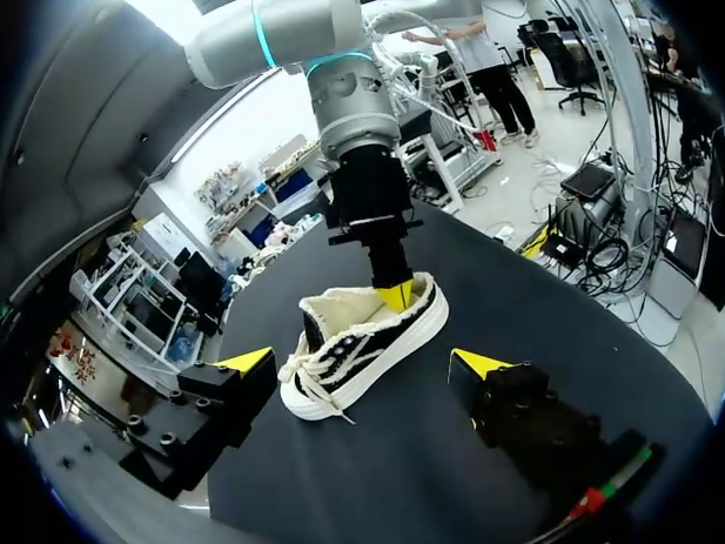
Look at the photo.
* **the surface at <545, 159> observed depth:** 5ft.
